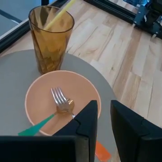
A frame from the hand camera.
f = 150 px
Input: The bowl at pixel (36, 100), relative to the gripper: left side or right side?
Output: left
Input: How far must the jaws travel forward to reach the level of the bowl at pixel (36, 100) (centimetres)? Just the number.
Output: 17.7
